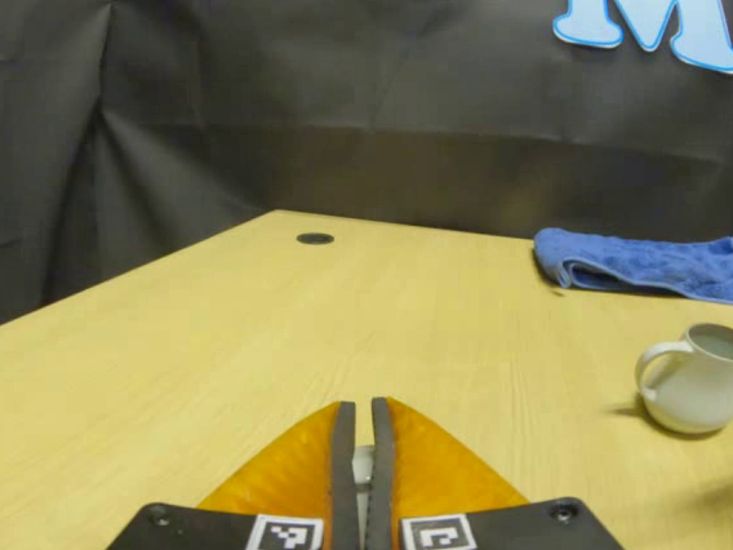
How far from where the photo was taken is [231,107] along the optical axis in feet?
2.253

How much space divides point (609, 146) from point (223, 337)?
2.136 ft

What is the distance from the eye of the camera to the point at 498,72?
57.4cm

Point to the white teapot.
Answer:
(697,378)

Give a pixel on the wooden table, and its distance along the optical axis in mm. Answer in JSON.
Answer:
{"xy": [253, 333], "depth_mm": 362}

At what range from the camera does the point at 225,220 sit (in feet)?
2.653

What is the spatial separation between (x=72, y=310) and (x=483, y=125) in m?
0.657

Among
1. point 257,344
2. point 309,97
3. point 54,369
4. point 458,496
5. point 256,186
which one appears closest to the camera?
point 458,496

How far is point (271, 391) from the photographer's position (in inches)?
11.22

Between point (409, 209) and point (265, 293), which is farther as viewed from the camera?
point (409, 209)

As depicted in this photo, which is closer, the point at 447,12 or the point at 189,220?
the point at 447,12

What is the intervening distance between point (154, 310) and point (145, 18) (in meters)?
0.739

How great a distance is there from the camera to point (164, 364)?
0.966ft

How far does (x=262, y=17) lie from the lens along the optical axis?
0.596m

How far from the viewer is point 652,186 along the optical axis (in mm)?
567

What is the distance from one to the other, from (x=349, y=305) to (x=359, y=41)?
521 millimetres

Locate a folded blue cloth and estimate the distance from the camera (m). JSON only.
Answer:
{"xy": [645, 264], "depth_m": 0.468}

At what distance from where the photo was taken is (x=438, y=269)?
54.4 centimetres

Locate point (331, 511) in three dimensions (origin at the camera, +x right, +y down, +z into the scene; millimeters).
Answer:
(-7, 57, 73)

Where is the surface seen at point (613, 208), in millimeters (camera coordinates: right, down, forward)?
(426, -115, 604)
